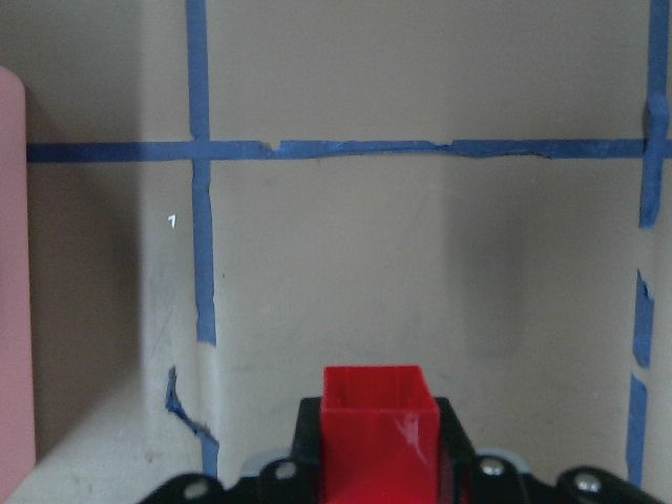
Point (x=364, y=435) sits 129 mm from the camera.
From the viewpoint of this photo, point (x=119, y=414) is 269 mm away.
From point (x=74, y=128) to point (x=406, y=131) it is 173 mm.
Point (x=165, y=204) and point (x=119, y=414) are 120 mm apart.
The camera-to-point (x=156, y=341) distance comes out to 264 mm.
